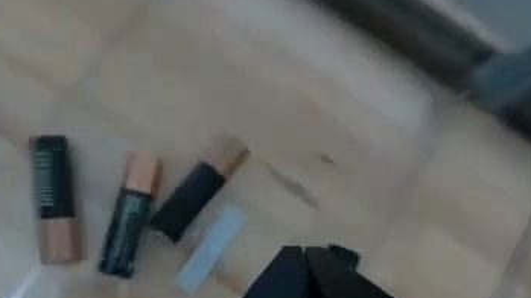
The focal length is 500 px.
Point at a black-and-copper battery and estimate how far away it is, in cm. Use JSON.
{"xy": [142, 175], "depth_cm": 18.8}
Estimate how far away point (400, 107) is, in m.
0.223
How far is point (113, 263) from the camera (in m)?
0.182
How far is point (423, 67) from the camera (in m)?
0.228
